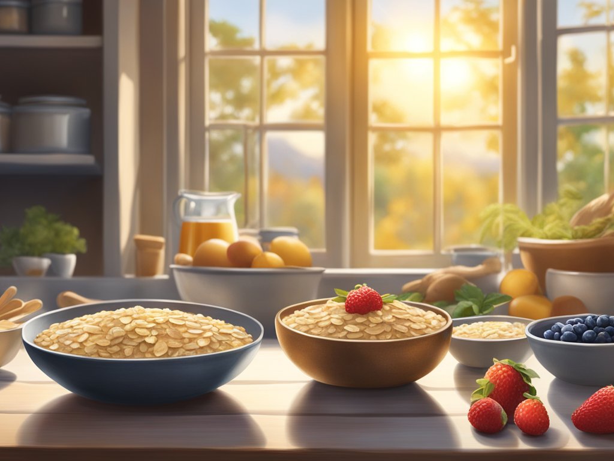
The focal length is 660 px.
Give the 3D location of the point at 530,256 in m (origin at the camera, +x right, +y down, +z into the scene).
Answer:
(0.53, 0.06, 1.57)

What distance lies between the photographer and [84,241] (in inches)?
72.0

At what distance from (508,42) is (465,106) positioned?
0.25 metres

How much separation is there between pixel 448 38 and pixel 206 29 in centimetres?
80

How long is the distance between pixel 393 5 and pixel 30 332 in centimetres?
169

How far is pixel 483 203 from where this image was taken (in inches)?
87.7

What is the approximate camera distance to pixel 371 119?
7.31 ft

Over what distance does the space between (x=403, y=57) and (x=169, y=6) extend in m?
0.77

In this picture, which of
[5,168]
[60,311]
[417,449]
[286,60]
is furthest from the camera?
[286,60]

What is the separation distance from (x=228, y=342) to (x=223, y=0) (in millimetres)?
1601

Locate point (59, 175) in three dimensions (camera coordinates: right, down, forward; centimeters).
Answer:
(-75, -17, 201)

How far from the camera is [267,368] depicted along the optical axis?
105 cm

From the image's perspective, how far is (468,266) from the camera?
1748 mm

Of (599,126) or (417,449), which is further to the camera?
(599,126)

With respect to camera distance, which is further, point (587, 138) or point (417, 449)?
point (587, 138)

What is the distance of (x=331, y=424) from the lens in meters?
0.77

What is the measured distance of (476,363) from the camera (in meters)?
1.03

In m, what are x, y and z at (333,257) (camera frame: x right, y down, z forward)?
(0.09, 0.09, 2.17)

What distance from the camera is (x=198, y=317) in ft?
3.10

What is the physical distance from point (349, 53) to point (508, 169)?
0.65m

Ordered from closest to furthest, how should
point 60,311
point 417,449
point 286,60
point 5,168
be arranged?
point 417,449 < point 60,311 < point 5,168 < point 286,60

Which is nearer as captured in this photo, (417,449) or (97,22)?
(417,449)

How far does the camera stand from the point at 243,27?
2.19 m
